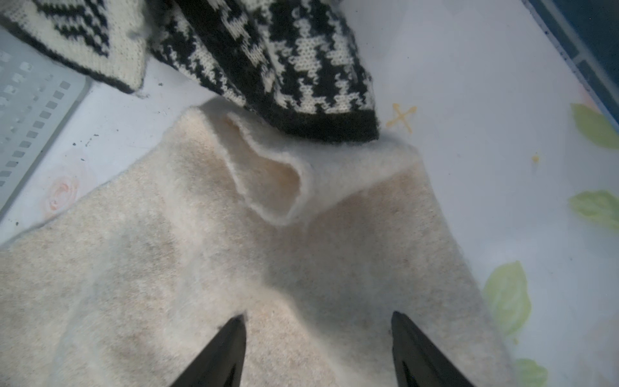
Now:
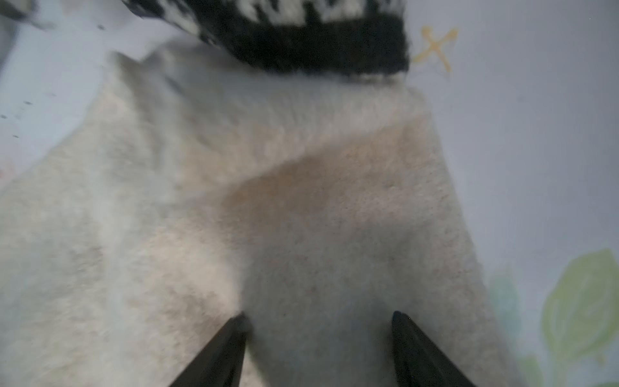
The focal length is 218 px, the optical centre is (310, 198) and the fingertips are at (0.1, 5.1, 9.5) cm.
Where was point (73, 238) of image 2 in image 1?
[148, 234]
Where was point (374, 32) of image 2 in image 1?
[356, 120]
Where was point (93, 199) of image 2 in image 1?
[167, 205]
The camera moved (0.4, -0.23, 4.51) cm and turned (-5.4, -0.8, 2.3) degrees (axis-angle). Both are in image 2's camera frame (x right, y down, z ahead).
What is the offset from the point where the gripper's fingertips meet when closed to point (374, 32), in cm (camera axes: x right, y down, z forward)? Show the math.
Same point in image 1: (356, 120)
Lens distortion: small
With the camera's turn undone = (356, 120) rotated by (5.4, 0.8, -2.3) degrees = (357, 94)
Shift in y = 94 - 32 = 62 px
Pixels from centre = 94 - 198 = -104 px
Depth = (focal length * move down - pixels from centre * move ahead) / shift = (218 * (-0.23) - (-104) * 4.51) / 62 = (-50.14 - (-469.04)) / 62 = 418.9 / 62 = 6.8 cm
Right of the camera ~ 2.0 cm
Down from the camera ~ -4.8 cm
Offset = (right, down, depth) - fingertips = (2.0, -4.8, 6.8) - (0.1, 5.1, 9.5) = (1.9, -9.9, -2.7) cm
Would closing now pinch that exact spot? no
